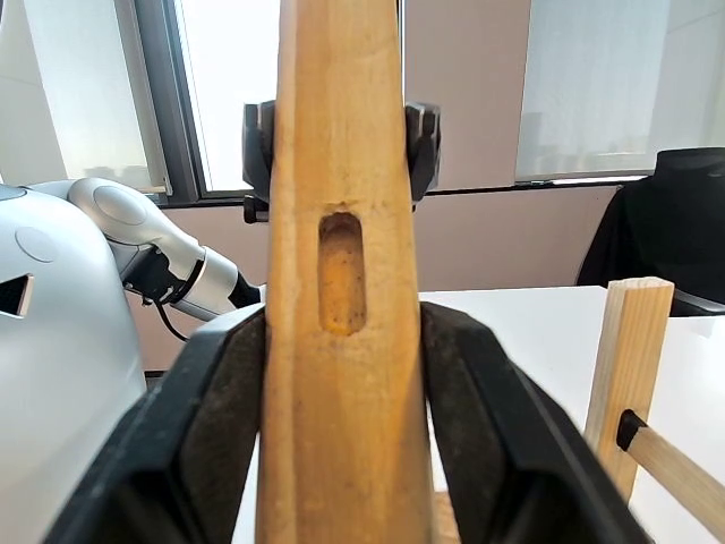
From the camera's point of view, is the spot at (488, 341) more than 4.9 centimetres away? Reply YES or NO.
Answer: YES
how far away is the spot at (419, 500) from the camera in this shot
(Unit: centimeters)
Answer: 7.6
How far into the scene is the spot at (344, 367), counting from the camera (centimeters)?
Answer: 8.2
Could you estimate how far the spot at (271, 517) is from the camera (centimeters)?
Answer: 7.4
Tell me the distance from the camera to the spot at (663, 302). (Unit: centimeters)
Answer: 21.5
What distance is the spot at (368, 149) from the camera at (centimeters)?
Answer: 10.0
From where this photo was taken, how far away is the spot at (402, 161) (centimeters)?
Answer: 10.2
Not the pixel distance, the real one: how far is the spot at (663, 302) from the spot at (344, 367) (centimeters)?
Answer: 23.7
